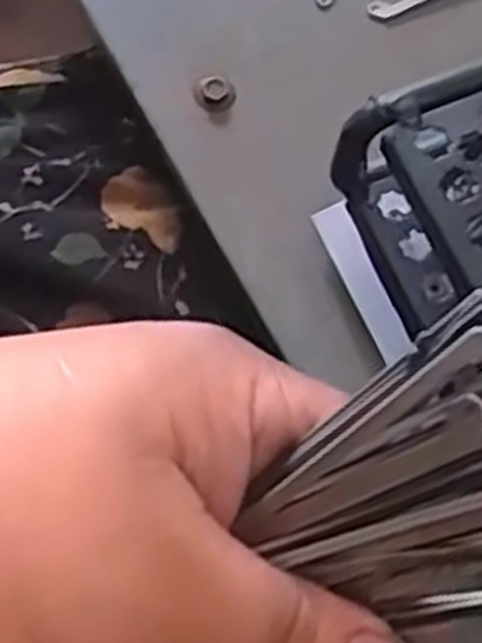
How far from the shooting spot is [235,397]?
189 mm

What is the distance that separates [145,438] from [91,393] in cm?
1.3

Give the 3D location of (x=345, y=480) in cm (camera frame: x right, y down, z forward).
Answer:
(1.9, 2.8, 18.8)

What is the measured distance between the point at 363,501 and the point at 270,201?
0.144 metres

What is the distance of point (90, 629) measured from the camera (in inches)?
6.68

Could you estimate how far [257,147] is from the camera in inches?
12.86

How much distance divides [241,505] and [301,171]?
0.495ft

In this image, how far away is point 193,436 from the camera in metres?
0.183

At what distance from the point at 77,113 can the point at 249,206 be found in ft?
0.308

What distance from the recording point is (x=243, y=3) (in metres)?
0.343

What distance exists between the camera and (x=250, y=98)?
1.089 feet

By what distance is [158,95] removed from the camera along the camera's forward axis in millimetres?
332

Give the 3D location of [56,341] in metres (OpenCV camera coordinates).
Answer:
(-0.035, 0.004, 0.195)

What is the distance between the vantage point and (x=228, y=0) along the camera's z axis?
34.3 centimetres

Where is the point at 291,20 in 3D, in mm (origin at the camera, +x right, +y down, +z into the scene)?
(18, -105, 343)

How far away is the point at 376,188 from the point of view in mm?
271

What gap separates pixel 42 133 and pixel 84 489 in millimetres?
213
